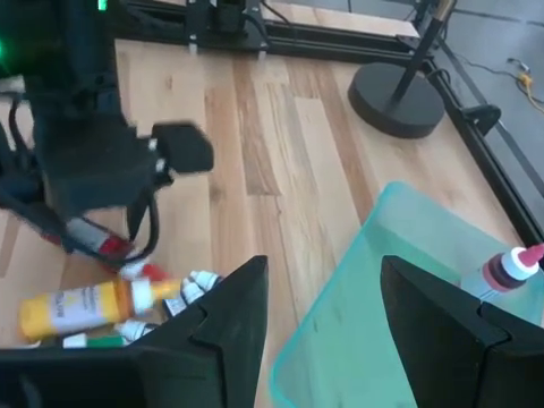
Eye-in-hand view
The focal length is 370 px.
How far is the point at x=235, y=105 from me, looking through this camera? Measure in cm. 51.6 centimetres
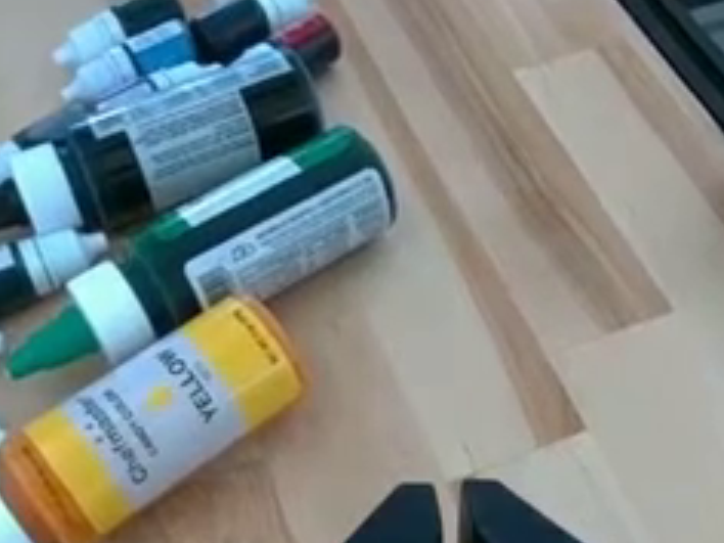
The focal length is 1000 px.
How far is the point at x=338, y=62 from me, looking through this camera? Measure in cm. 36.7 centimetres
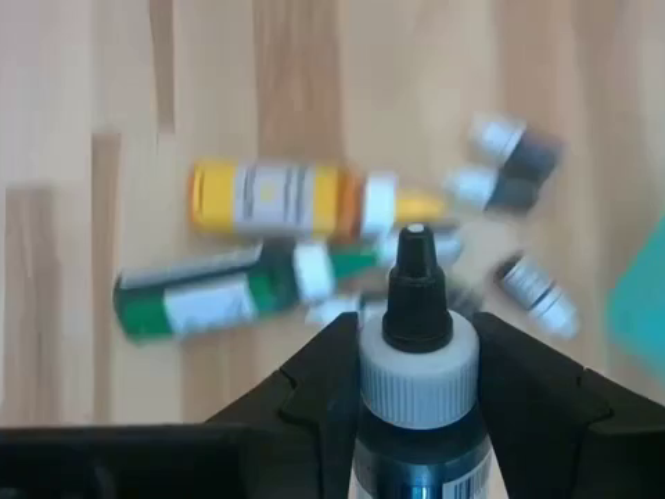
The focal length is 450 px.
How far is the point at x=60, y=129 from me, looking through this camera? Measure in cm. 25.1 centimetres
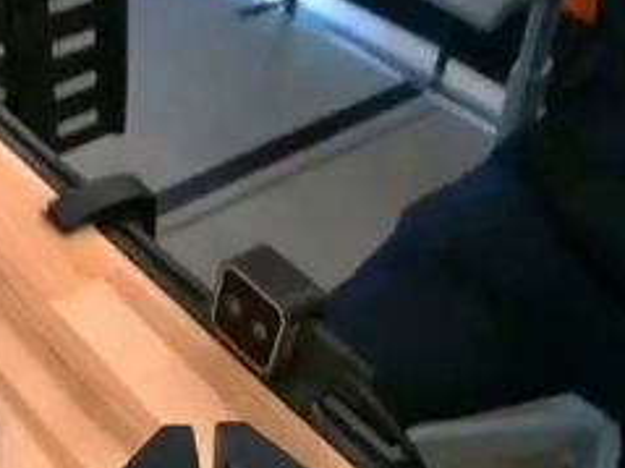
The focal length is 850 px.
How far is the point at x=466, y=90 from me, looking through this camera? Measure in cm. 233.6 centimetres
